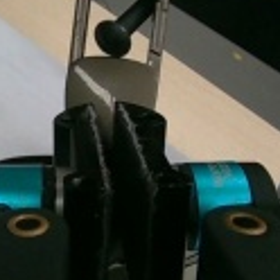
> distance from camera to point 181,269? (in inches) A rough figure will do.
3 in
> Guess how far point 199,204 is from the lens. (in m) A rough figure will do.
0.08 m
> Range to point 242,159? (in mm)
360 mm
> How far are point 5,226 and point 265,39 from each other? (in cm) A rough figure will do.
9 cm
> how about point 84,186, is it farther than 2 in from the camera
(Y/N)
Y
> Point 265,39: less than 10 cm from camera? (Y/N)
N
